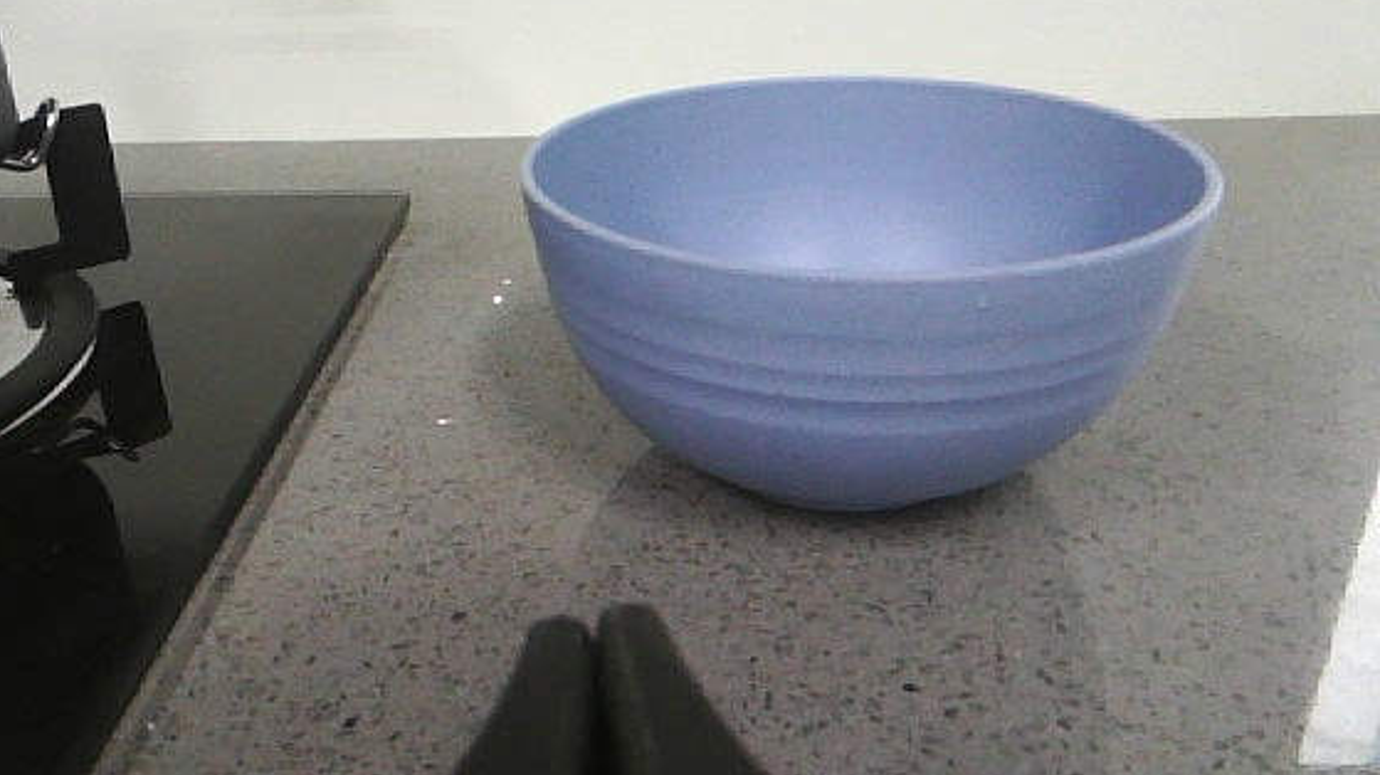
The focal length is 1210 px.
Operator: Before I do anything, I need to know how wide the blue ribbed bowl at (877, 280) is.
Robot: 12.3 cm
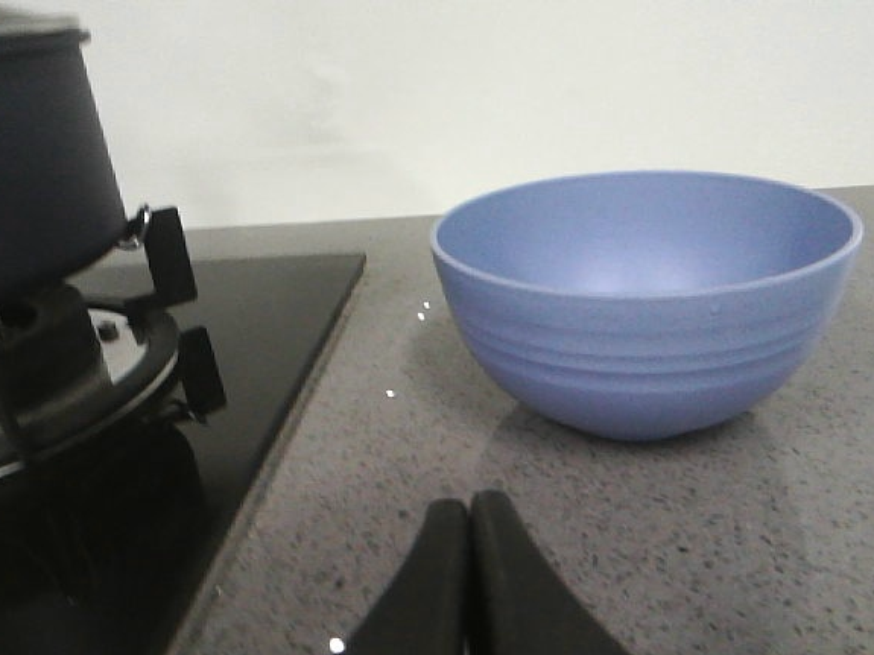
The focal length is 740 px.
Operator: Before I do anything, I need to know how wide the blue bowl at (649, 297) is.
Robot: 12.3 cm
